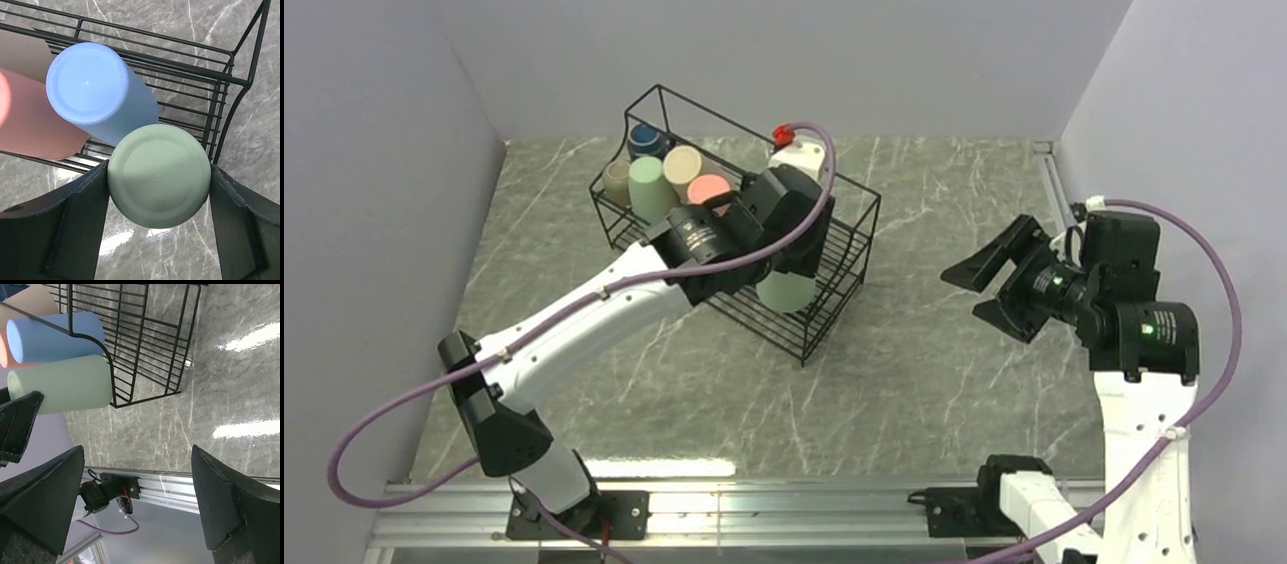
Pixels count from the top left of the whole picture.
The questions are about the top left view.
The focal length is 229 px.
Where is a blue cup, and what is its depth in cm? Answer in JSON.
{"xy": [93, 87], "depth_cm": 15.9}
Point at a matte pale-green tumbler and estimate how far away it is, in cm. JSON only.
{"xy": [160, 193], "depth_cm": 12.8}
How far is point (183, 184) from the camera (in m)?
0.13
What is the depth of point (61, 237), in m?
0.08
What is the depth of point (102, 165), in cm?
13.8
